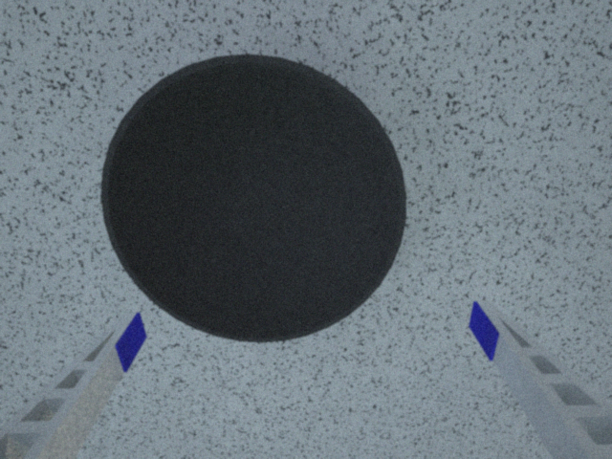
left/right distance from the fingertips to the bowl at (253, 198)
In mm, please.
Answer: 31 mm to the left
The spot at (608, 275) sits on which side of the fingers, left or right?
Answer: right
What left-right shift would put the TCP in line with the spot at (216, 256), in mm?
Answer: 53 mm to the left
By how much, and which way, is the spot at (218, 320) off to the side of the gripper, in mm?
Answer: 47 mm to the left
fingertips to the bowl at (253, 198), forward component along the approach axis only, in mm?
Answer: 108 mm
